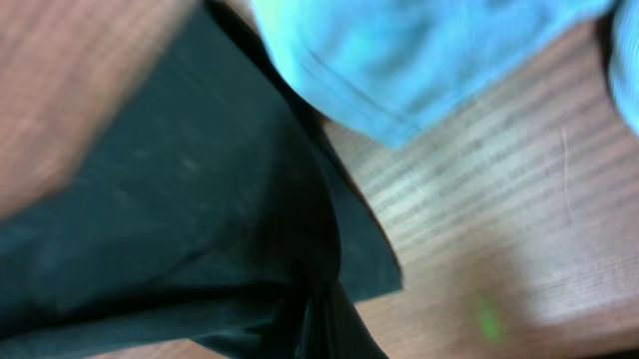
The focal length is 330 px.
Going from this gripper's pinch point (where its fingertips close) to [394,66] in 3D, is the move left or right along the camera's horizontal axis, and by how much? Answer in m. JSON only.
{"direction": "right", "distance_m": 0.028}

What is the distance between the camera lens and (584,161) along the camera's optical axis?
5.18 inches

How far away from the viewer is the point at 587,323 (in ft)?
0.611

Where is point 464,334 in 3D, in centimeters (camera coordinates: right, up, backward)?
(9.6, -10.2, -20.9)

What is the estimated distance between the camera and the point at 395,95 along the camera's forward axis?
120 millimetres

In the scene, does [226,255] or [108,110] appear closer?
[108,110]

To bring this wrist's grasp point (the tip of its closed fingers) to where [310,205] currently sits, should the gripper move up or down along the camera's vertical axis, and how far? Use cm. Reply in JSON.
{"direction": "up", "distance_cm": 2.1}

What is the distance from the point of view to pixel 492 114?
126 millimetres

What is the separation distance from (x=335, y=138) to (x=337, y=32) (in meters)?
0.047

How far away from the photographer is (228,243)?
0.189 metres

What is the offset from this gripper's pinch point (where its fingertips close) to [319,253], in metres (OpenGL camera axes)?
(0.002, -0.007, -0.084)

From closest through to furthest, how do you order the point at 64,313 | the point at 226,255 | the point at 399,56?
the point at 399,56 → the point at 226,255 → the point at 64,313

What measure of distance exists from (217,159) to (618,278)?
0.212 metres

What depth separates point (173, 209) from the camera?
0.182 m

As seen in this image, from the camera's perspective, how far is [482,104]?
124mm

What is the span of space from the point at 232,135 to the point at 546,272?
0.176 metres

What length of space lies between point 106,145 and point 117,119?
19 millimetres

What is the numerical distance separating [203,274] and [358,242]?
0.341 ft

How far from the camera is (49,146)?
0.548 feet

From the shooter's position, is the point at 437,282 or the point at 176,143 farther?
the point at 437,282

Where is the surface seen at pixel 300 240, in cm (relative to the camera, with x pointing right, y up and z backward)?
(-0.9, -3.4, -17.7)

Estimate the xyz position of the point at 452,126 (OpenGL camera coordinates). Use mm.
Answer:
(55, 21, -131)

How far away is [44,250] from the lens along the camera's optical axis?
0.217 meters

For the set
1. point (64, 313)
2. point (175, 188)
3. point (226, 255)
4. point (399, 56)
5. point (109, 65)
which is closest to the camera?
point (399, 56)

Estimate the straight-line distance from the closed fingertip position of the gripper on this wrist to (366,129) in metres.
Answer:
0.068

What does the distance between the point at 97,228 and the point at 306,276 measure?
132mm

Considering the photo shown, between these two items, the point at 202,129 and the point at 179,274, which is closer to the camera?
the point at 202,129
